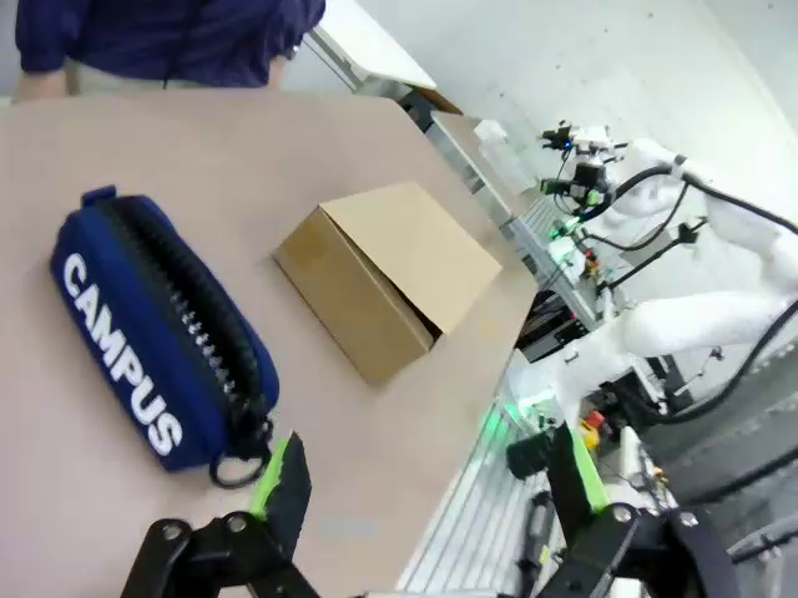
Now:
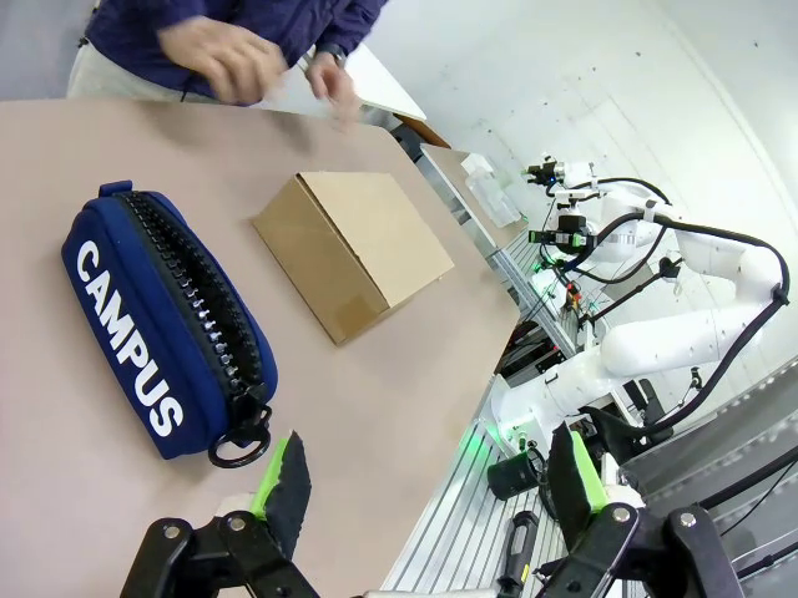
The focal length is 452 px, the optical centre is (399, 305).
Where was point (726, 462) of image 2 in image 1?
[745, 431]
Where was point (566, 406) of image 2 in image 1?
[586, 384]
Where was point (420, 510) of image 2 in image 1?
[435, 503]
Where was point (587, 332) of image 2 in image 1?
[606, 299]
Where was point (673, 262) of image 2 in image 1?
[692, 227]
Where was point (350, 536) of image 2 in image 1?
[363, 536]
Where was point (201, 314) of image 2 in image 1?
[192, 328]
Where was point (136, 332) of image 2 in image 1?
[128, 348]
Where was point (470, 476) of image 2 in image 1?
[489, 455]
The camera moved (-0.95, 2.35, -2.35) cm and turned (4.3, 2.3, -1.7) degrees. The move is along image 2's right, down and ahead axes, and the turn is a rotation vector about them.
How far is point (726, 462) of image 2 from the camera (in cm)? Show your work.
Match in image 1: (745, 431)
Lens distortion: too large to triangulate
Depth by eye ≈ 270.5 cm
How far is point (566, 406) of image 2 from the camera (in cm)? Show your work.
Match in image 1: (586, 384)
Lens distortion: too large to triangulate
Depth by eye ≈ 92.7 cm
